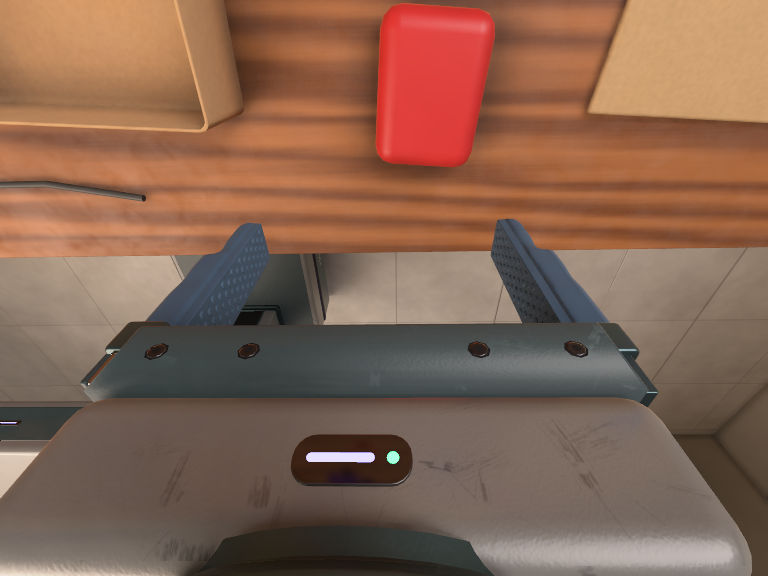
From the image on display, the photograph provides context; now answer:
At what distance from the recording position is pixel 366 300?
1.45 metres

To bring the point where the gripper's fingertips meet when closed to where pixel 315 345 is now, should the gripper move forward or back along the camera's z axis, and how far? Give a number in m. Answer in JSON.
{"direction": "back", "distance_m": 0.088}

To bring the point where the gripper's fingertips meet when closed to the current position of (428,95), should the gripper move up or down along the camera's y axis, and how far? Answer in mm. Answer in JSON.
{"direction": "up", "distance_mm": 150}

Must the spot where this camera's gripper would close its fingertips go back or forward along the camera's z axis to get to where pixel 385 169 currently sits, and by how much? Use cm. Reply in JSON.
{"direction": "forward", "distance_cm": 22.6}

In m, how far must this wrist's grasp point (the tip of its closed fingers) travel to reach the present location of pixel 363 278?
1.22

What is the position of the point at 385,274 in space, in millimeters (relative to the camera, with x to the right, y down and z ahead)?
(6, -56, 1369)

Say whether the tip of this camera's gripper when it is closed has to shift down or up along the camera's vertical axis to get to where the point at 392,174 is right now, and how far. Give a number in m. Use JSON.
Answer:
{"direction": "up", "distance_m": 0.110}

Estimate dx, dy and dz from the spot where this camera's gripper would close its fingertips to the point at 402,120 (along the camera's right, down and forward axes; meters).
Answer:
(0.020, -0.134, 0.149)

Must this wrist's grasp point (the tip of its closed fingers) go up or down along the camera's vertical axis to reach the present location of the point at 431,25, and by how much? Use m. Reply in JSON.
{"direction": "up", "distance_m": 0.191}

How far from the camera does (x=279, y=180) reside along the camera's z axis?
1.304ft

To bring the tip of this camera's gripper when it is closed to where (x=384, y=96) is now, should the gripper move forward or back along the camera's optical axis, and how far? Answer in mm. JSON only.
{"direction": "forward", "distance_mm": 142}

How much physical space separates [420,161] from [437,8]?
0.393ft

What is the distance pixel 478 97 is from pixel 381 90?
89 mm

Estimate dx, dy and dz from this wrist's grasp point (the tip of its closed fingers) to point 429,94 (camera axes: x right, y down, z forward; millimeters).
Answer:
(44, -151, 136)

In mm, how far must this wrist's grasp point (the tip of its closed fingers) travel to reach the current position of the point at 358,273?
1211

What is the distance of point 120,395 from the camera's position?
6.6 cm

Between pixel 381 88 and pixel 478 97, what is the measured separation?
89 mm

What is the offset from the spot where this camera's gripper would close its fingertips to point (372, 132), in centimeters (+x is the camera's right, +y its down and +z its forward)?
(-1.0, -14.7, 20.2)

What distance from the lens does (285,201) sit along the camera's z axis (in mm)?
413

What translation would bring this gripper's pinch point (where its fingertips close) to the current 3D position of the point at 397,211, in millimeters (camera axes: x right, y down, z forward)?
(20, -73, 256)
